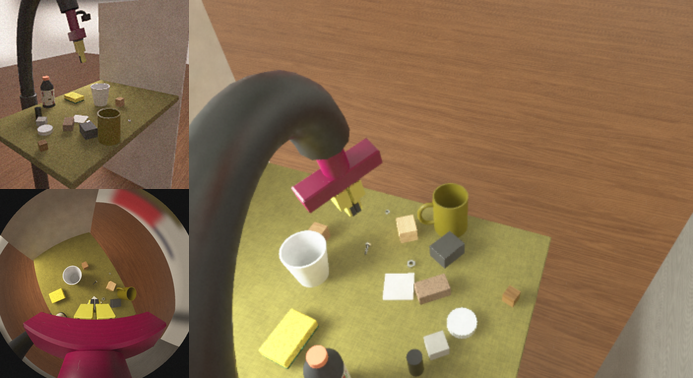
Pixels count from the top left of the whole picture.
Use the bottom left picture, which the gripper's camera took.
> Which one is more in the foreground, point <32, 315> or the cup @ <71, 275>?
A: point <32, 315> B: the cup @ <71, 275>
B
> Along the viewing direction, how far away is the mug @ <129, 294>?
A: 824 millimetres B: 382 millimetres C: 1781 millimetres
B
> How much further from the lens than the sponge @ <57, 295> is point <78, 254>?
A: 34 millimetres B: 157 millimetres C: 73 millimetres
C
